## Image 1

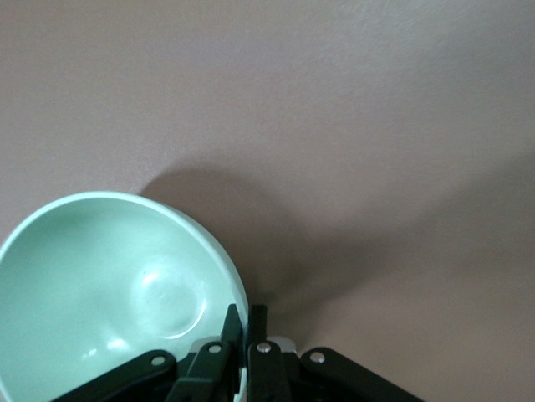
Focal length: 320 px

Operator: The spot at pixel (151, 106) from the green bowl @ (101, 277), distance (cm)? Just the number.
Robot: 10.1
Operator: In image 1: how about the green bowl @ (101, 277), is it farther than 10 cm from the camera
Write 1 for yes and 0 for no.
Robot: 1
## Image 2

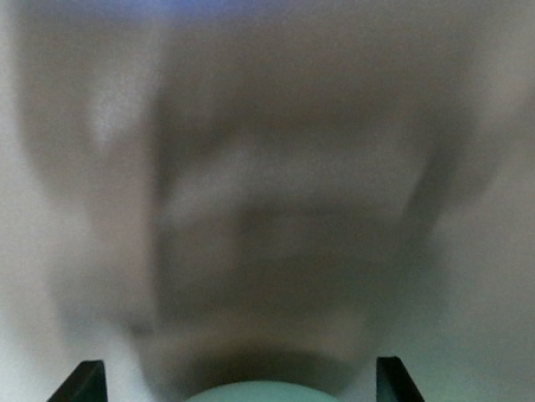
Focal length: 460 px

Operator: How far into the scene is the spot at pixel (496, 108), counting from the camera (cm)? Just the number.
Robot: 13.1
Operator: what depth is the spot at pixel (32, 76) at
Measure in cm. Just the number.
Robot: 11.8
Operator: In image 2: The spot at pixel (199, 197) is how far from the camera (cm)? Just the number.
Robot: 14.5
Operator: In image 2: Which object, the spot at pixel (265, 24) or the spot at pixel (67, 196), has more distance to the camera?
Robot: spot at pixel (67, 196)
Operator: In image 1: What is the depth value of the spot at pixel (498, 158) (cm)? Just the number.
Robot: 16.0
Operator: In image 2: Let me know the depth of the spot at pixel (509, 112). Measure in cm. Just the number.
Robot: 13.2
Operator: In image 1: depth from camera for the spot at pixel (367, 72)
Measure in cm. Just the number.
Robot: 16.3
